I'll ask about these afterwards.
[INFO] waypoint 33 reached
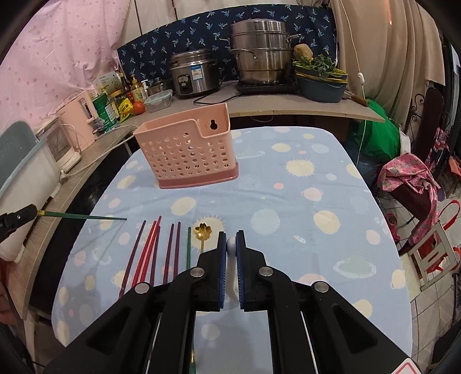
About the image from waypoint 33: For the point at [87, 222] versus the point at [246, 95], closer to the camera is the point at [87, 222].
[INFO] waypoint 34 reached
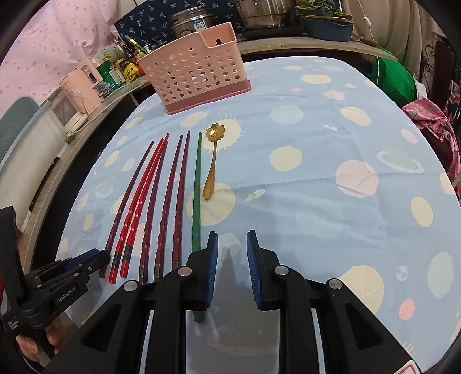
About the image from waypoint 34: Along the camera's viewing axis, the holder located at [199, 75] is 273 millimeters out.
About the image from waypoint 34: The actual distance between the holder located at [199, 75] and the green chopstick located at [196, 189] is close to 228 millimeters.
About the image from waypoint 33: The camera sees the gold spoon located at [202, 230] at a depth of 289 millimeters.
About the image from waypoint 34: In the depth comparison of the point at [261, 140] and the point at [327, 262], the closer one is the point at [327, 262].
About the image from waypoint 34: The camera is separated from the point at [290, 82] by 284 millimeters.
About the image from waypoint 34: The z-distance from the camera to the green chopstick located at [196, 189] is 197 millimeters.
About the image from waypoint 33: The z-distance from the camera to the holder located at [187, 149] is 321 millimeters.
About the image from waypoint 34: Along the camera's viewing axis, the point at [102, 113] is 413 millimeters out.
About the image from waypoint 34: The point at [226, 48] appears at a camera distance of 232 millimeters.
